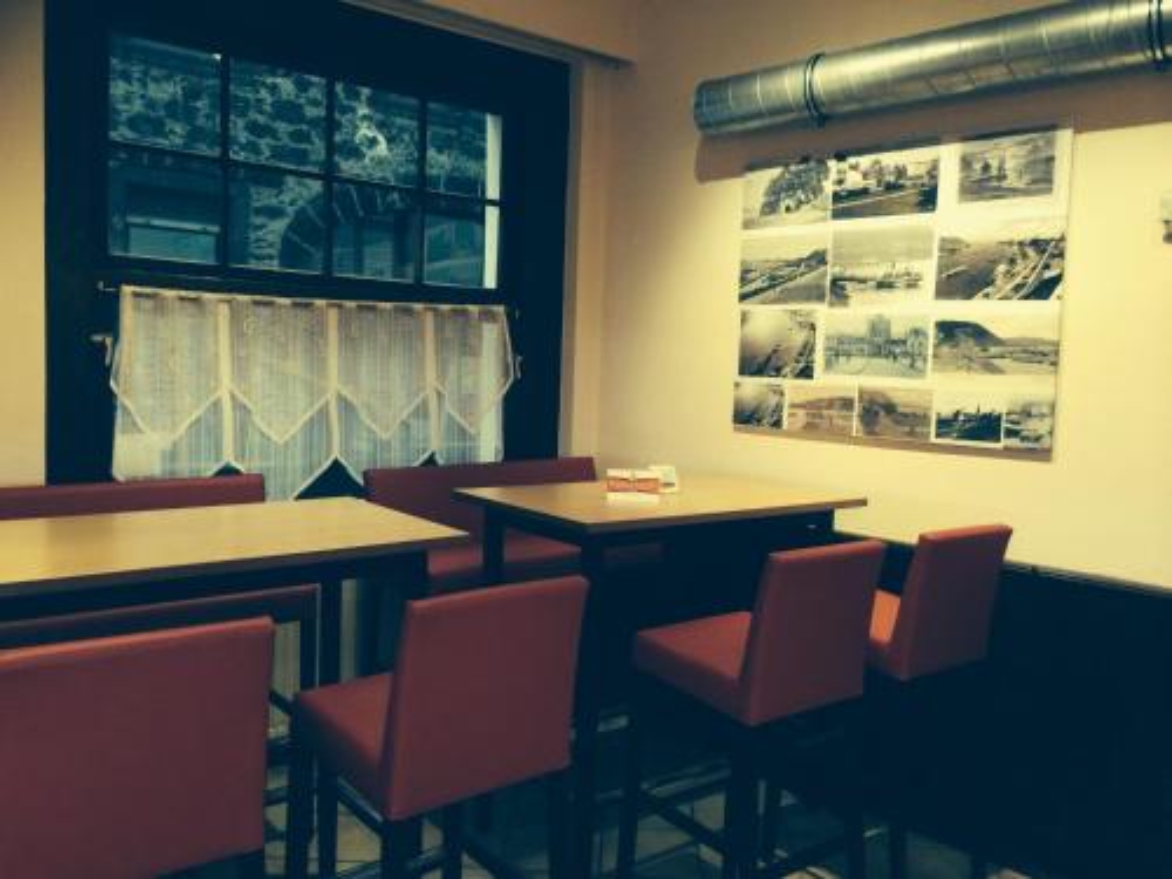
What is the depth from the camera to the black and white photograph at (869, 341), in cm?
308.8
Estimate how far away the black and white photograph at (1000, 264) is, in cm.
278.9
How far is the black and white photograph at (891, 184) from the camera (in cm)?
304.7
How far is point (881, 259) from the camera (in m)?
3.064
